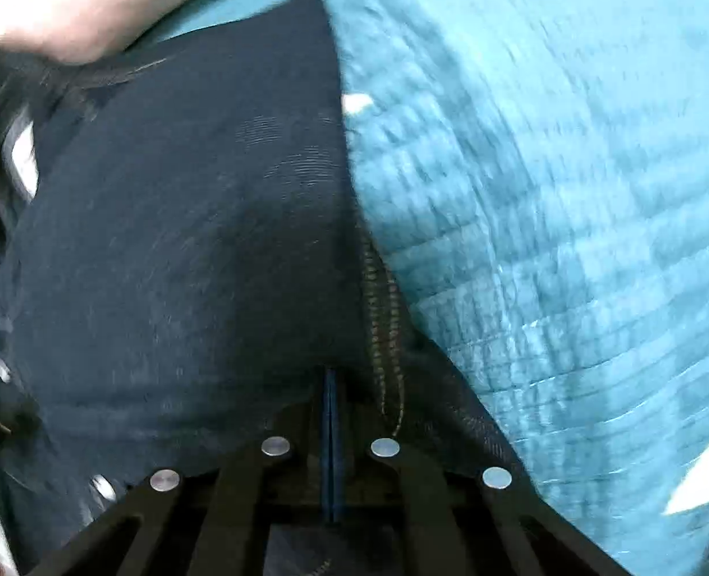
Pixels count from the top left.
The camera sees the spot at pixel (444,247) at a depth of 108 millimeters.
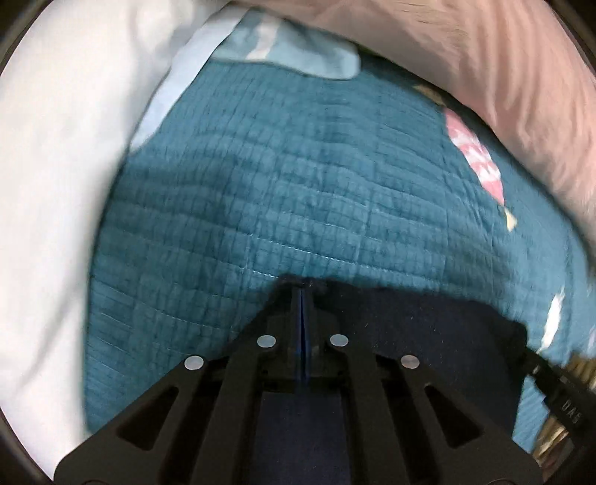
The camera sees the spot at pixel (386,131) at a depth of 166 millimeters.
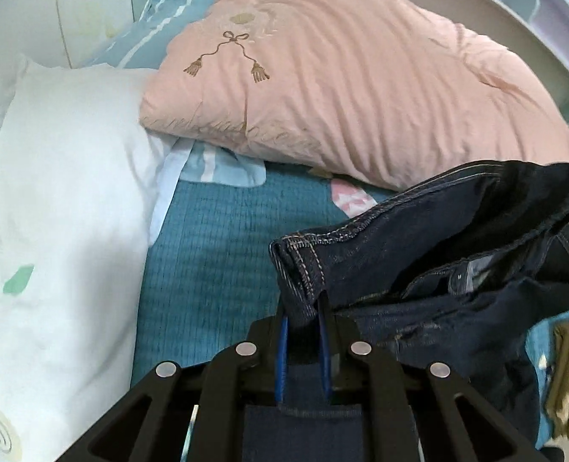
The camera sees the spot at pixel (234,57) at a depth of 257 millimeters.
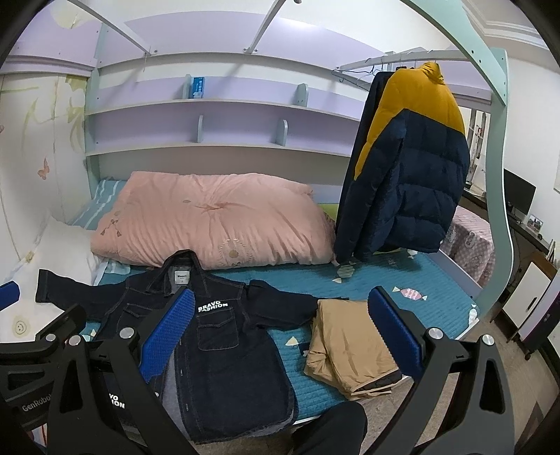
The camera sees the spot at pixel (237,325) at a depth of 571 millimeters.
